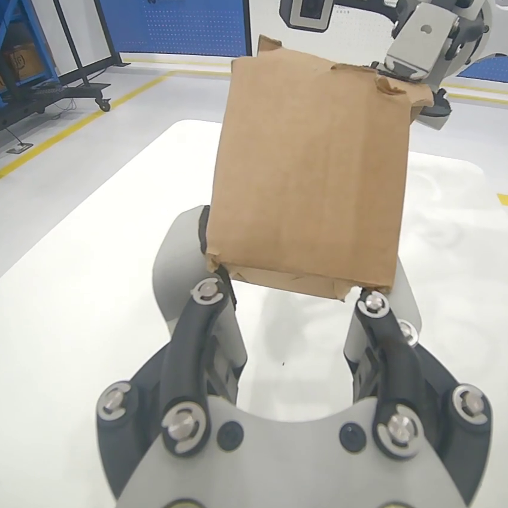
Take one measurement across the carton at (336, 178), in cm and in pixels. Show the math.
True span: about 6.4 cm
Opposite edges: (217, 155), (404, 192)
Span in the image = sqrt((404 - 217)^2 + (192 - 155)^2) = 191 px
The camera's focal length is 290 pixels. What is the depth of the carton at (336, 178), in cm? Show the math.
Distance from the camera = focal length * true span / span in the image = 290 * 6.4 / 191 = 9.7 cm
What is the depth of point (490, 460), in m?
0.200
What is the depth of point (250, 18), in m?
2.492
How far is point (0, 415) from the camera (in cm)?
19.7
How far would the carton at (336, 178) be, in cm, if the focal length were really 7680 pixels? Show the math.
Distance from the camera = focal length * true span / span in the image = 7680 * 6.4 / 191 = 257.3 cm
